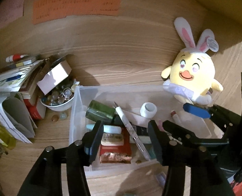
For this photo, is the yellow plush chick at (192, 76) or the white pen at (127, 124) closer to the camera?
The white pen.

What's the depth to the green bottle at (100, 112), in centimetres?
Approx. 20.0 cm.

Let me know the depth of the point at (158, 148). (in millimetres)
Approx. 78 mm.

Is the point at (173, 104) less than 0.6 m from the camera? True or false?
True.

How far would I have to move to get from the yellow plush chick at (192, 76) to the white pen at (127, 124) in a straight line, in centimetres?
Approx. 21.9 cm.

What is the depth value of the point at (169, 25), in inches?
Approx. 9.1 in.

